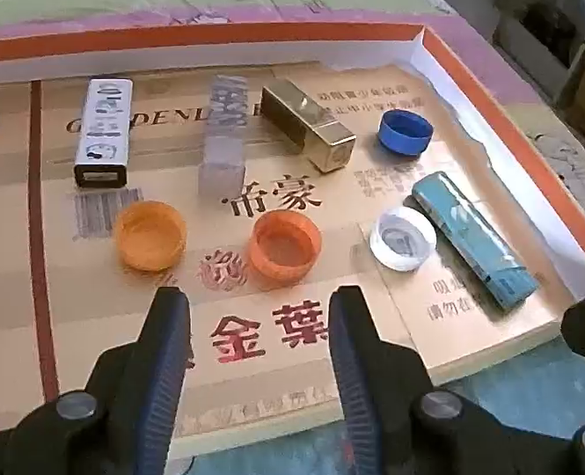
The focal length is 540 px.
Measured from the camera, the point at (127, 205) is 23.8 cm away.
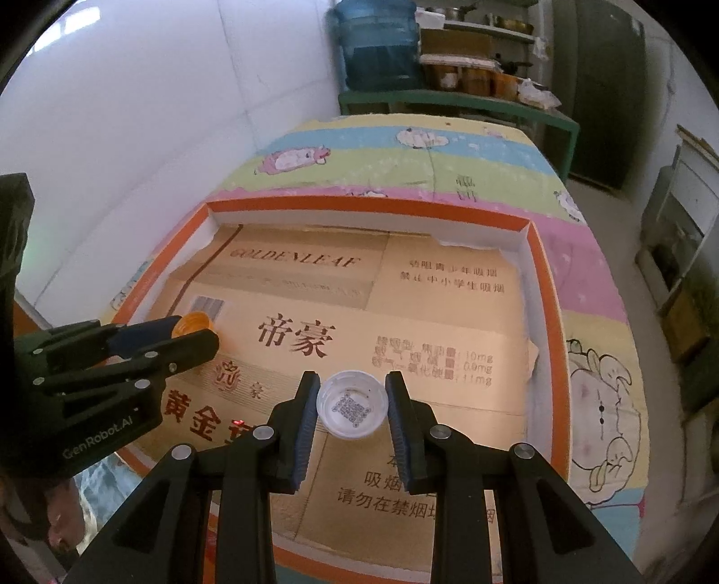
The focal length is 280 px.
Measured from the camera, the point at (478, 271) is 18.1 cm away.
